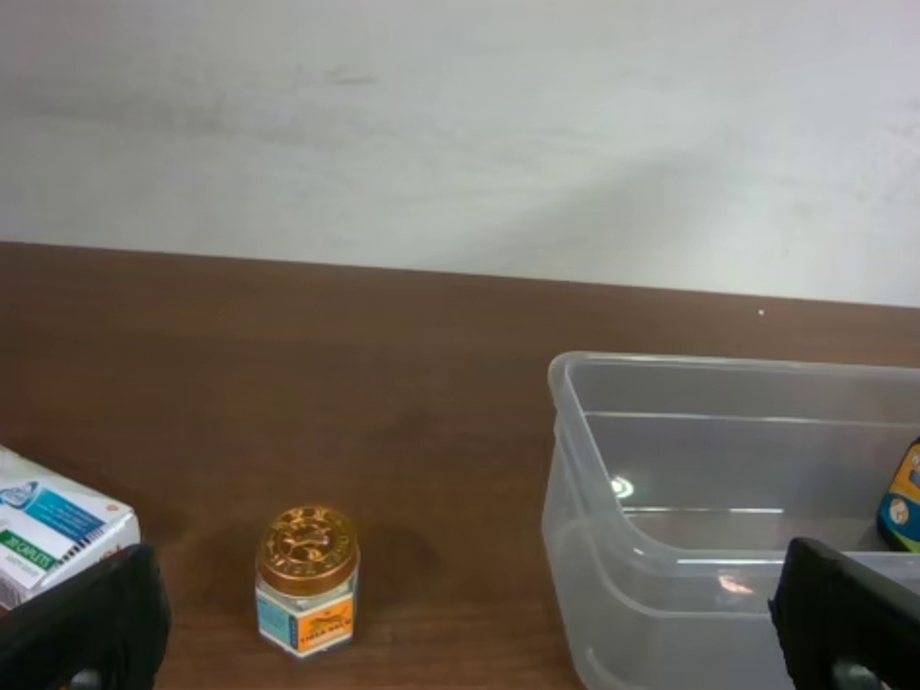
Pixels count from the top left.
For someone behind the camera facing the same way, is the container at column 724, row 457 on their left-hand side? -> No.
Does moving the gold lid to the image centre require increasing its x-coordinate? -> Yes.
